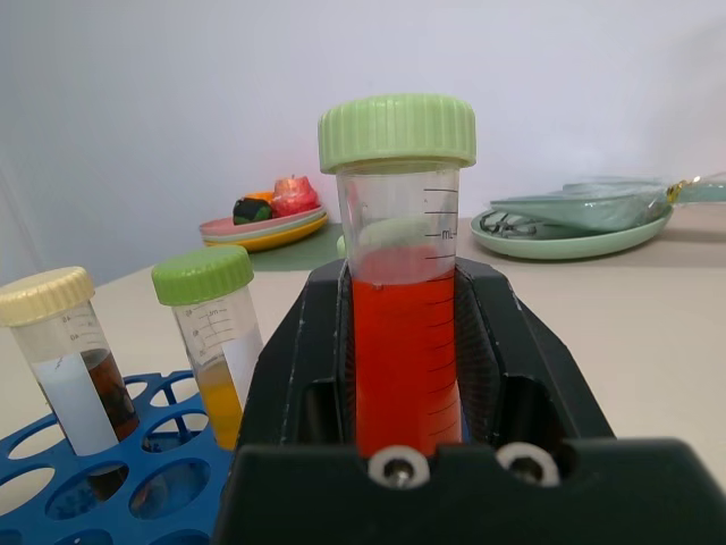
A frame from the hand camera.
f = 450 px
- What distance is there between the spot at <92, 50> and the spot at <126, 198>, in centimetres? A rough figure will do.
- 28 centimetres
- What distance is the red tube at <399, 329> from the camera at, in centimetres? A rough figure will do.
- 9 centimetres
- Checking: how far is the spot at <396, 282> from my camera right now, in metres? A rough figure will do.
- 0.09 metres
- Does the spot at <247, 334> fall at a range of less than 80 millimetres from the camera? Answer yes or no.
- No
